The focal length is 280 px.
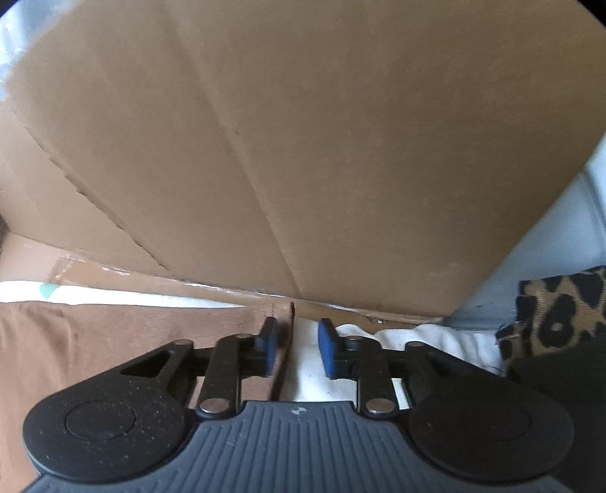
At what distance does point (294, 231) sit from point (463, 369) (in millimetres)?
86

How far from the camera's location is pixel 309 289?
0.18m

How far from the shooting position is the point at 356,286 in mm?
157

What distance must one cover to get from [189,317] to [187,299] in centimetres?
2.8

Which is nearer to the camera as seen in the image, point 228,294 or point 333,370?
point 333,370

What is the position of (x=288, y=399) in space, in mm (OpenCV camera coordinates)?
(-7, 95, 159)

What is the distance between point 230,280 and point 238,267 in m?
0.03

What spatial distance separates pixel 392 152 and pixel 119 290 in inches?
11.27

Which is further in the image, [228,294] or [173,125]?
[228,294]

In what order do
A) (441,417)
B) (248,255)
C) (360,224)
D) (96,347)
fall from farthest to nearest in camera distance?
1. (96,347)
2. (248,255)
3. (360,224)
4. (441,417)

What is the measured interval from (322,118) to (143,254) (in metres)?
0.21

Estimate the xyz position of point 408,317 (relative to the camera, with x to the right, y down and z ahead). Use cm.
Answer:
(7.8, 4.9, 18.7)

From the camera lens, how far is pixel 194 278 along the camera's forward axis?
0.23 meters

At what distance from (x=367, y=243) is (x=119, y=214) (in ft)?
0.52

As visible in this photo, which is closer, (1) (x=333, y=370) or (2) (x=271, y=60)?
(2) (x=271, y=60)

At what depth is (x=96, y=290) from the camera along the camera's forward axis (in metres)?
0.24

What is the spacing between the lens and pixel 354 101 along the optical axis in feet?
0.20

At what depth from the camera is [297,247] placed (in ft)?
0.43

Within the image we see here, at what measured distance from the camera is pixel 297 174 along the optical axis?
3.48 inches

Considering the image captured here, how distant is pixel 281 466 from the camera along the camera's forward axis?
0.129 ft

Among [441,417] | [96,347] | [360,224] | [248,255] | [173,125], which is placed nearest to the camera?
[441,417]

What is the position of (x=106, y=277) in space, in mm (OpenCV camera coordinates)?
(-223, 32, 268)

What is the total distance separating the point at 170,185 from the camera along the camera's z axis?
112mm
